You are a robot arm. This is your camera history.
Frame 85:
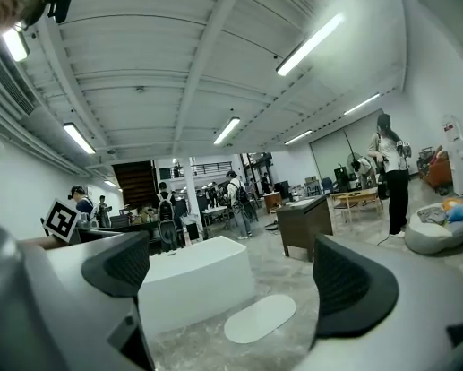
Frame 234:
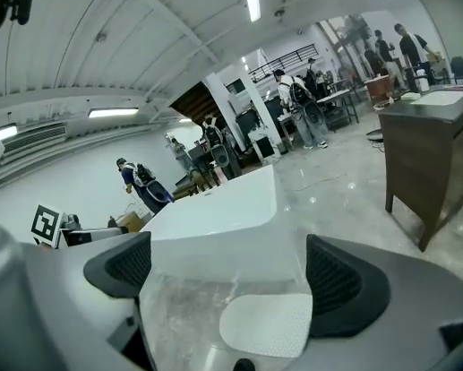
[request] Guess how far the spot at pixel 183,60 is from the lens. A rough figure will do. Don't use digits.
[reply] six feet
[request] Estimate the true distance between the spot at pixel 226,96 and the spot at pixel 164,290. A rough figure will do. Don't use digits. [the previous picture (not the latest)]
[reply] nine feet
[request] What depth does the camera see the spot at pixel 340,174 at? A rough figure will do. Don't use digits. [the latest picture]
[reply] four feet
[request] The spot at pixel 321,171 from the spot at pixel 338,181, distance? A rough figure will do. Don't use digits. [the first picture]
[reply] two feet
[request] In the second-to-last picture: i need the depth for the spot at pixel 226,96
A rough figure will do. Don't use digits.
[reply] seven feet
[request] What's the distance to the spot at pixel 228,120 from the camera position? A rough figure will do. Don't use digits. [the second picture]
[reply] eleven feet
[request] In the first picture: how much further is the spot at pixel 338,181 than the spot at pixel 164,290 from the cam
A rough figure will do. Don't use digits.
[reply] eleven feet
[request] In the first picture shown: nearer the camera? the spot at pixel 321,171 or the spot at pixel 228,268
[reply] the spot at pixel 228,268
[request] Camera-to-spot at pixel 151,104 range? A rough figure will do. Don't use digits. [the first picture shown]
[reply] six feet
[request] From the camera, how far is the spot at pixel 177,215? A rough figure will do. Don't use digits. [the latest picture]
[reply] four feet
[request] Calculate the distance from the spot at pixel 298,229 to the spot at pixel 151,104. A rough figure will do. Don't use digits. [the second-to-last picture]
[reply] ten feet
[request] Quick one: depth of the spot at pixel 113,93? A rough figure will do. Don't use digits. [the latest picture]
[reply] five feet
